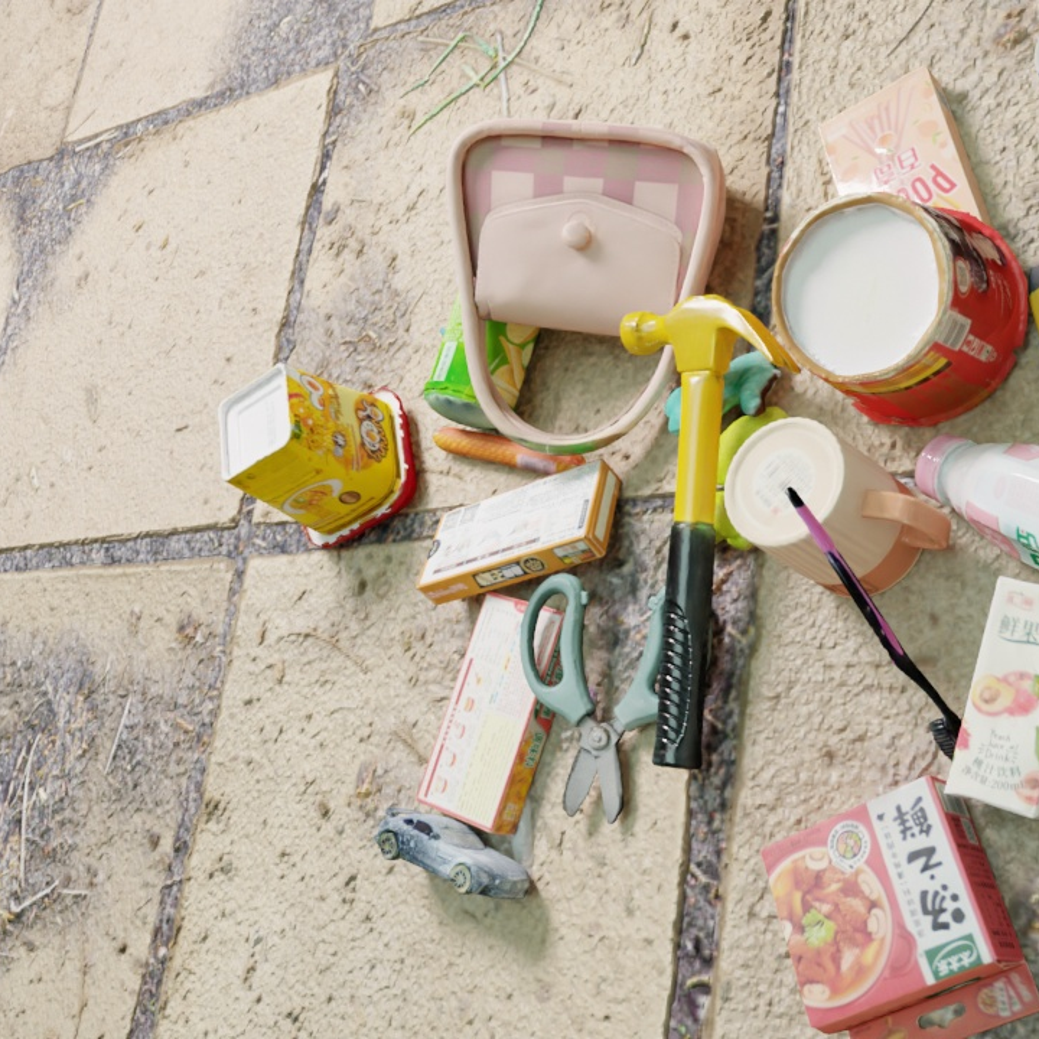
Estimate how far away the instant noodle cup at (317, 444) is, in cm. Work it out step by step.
Edge pixels: (220, 455), (414, 455)
Real size ≈ 15.3 cm
Apparent size = 414 - 220 = 194 px
Focal length ≈ 1320 px
Depth = focal length · real size / apparent size = 1320 · 15.3 / 194 = 104.1 cm
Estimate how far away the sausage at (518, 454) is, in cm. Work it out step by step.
Edge pixels: (434, 434), (578, 466)
Real size ≈ 11.2 cm
Apparent size = √((578 - 434)² + (466 - 434)²) = 148 px
Depth = focal length · real size / apparent size = 1320 · 11.2 / 148 = 99.9 cm
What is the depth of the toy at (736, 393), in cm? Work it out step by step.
Edge pixels: (666, 425), (777, 370)
Real size ≈ 8.3 cm
Apparent size = √((777 - 666)² + (425 - 370)²) = 124 px
Depth = focal length · real size / apparent size = 1320 · 8.3 / 124 = 88.4 cm
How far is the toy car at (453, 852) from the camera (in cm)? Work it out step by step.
Edge pixels: (380, 821), (529, 888)
Real size ≈ 11.0 cm
Apparent size = √((529 - 380)² + (888 - 821)²) = 163 px
Depth = focal length · real size / apparent size = 1320 · 11.0 / 163 = 89.1 cm
